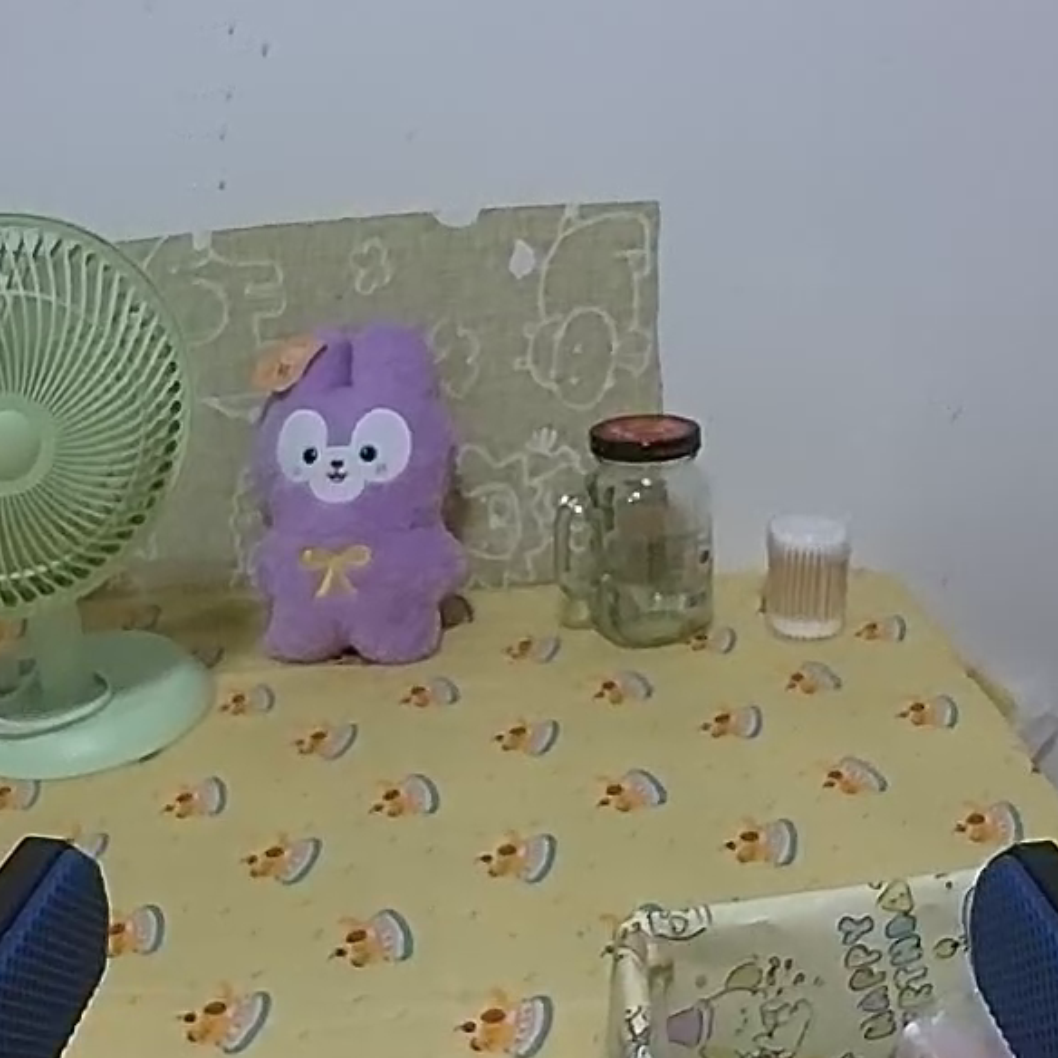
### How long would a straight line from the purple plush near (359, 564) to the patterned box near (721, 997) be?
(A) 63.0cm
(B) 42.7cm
(B) 42.7cm

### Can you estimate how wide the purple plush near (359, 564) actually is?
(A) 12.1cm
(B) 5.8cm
(A) 12.1cm

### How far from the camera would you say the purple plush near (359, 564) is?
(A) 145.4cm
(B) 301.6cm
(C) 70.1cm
(C) 70.1cm

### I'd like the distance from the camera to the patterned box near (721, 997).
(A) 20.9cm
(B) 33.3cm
(B) 33.3cm

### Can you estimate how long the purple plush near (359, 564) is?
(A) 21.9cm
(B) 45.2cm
(A) 21.9cm

